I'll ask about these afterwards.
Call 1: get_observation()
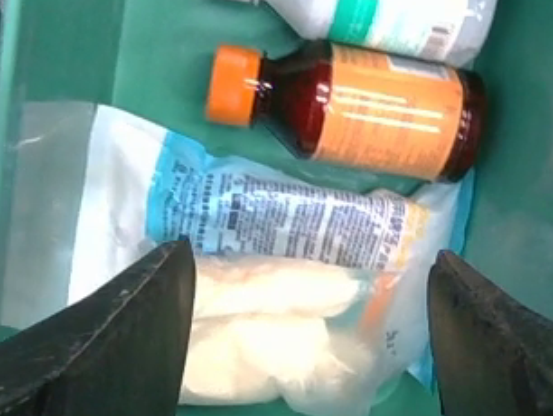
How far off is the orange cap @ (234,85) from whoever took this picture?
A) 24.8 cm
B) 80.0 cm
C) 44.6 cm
A
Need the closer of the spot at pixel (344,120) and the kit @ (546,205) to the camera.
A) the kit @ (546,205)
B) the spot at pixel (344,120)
A
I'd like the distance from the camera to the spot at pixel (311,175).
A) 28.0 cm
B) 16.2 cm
A
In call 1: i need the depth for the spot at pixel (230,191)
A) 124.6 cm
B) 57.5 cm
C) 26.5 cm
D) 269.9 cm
C
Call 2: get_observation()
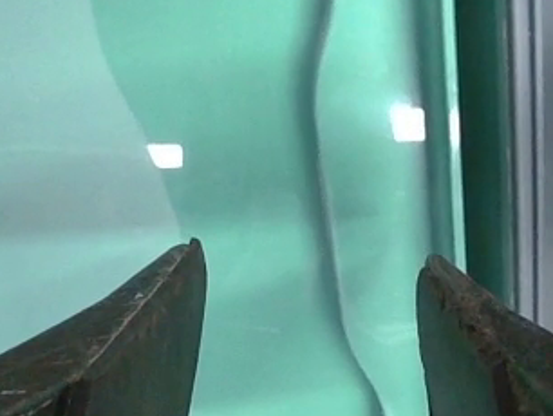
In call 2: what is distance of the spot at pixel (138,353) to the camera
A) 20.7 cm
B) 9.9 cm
B
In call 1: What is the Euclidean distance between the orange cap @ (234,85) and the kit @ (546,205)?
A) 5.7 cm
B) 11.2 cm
B
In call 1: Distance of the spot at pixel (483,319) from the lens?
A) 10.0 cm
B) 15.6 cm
A
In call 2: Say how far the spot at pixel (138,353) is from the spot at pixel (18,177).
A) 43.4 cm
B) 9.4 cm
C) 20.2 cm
B
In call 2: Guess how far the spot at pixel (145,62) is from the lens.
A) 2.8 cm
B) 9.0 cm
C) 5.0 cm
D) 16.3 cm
D
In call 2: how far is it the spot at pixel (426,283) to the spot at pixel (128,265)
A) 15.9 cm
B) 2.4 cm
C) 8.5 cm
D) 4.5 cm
C
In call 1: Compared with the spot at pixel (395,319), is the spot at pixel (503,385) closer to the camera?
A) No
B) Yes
B
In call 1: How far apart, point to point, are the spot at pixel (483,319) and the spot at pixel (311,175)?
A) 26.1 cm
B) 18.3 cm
B
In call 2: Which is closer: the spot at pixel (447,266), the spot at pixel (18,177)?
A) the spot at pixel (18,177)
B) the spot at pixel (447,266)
B
